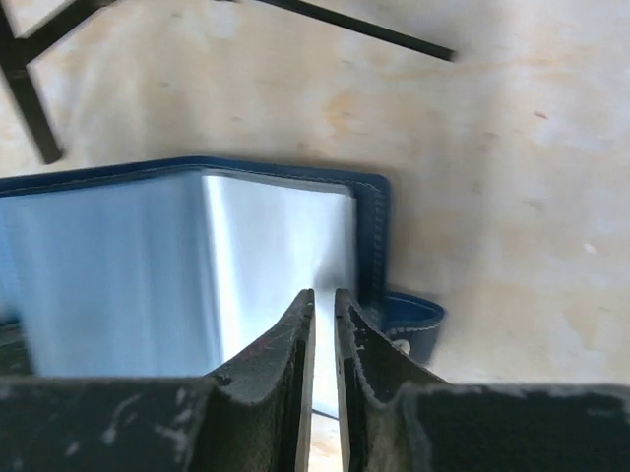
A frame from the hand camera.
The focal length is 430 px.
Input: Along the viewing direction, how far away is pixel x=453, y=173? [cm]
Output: 13 cm.
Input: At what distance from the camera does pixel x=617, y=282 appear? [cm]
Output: 12 cm.
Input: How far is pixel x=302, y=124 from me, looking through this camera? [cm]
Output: 15 cm.
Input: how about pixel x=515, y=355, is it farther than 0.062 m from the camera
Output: Yes.
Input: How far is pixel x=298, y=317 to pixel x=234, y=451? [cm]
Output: 7 cm.
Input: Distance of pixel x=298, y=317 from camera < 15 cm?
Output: Yes.
